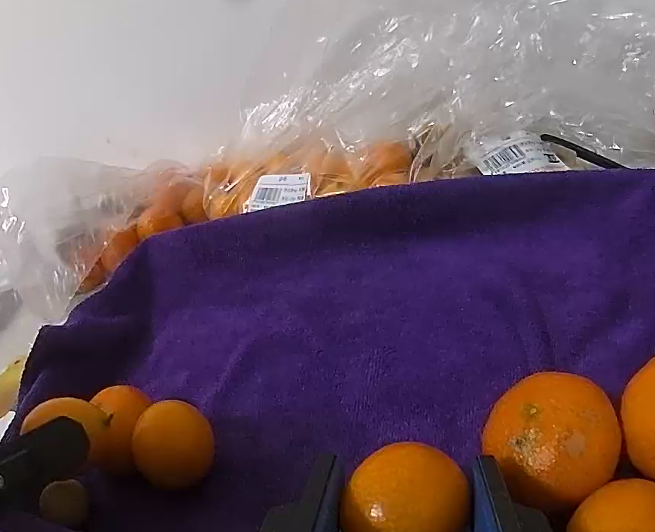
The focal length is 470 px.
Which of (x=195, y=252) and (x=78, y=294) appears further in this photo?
(x=78, y=294)

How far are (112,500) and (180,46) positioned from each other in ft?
1.25

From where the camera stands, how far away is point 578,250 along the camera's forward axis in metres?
0.20

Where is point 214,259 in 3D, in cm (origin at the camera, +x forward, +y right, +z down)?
(29.1, -7.1, -0.6)

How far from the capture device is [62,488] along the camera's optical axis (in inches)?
6.44

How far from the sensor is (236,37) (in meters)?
0.38

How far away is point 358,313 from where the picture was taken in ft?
0.74

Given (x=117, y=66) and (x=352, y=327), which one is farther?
(x=117, y=66)

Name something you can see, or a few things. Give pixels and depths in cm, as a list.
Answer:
- purple towel (435, 304): 21.1 cm

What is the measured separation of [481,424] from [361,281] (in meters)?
0.11

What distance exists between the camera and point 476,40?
0.30m

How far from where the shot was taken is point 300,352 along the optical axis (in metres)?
0.21

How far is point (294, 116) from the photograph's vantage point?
14.49 inches

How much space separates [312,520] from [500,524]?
0.04 m

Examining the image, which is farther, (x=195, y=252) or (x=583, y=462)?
(x=195, y=252)

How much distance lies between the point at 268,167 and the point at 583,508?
316 mm

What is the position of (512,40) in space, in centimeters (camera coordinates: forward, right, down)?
(29.0, 12.2, -16.7)

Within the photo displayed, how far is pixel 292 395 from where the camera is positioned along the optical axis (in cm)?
19.3
